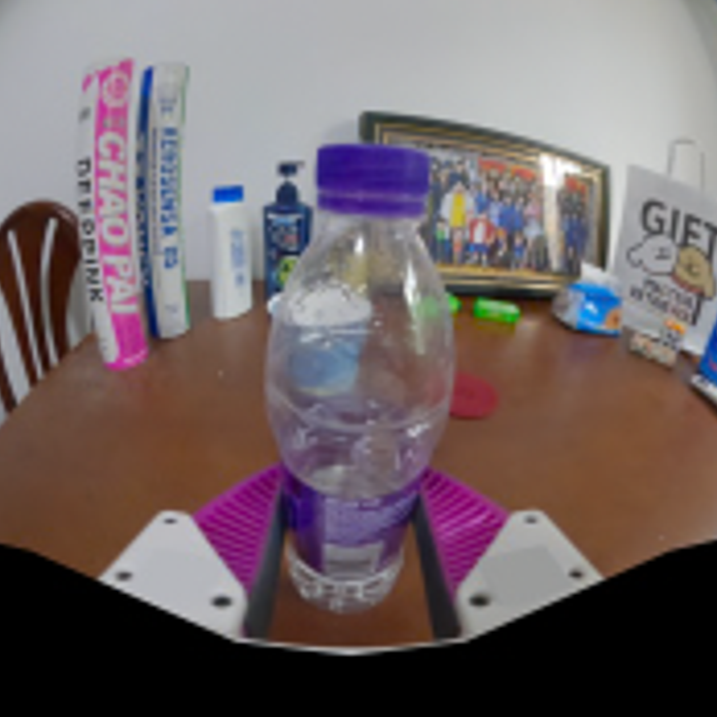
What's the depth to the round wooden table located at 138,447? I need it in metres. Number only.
0.280
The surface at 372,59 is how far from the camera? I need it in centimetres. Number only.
52.4
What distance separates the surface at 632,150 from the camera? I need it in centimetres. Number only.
62.5
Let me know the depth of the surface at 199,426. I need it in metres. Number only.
0.318
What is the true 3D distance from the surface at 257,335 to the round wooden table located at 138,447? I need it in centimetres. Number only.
24.9
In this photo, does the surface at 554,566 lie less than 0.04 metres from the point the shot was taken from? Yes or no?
No.
